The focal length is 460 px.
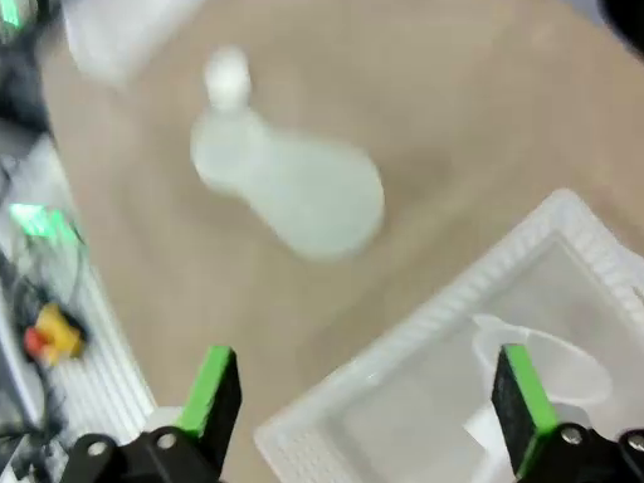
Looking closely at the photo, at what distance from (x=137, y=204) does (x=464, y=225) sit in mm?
374

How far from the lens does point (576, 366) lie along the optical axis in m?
0.308

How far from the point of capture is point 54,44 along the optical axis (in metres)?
0.707

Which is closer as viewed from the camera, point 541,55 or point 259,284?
point 541,55

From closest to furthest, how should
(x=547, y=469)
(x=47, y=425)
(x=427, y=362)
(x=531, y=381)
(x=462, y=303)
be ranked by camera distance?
1. (x=547, y=469)
2. (x=531, y=381)
3. (x=462, y=303)
4. (x=427, y=362)
5. (x=47, y=425)

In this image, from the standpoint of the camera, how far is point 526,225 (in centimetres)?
27.0

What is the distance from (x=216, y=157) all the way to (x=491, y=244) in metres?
0.222

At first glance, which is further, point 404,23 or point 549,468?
point 404,23

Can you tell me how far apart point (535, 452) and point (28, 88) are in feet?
7.271

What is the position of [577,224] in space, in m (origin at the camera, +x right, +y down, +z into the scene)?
(0.168, -0.011, 0.267)

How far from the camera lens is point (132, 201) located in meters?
0.522

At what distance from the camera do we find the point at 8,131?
82.09 inches

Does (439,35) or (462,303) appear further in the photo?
(439,35)

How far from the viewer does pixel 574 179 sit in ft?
1.076

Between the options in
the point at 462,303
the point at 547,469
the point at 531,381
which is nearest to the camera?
the point at 547,469

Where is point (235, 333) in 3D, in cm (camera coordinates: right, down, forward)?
(-8.4, 9.0, 43.4)

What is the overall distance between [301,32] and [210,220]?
0.224 meters

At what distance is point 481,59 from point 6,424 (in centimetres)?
104.2

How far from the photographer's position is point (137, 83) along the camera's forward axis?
56.1 centimetres

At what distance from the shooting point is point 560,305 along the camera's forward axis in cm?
32.1

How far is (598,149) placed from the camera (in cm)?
32.2

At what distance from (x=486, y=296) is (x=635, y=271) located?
0.128 metres

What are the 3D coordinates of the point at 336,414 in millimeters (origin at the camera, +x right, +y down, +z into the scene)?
(11, 152, 383)
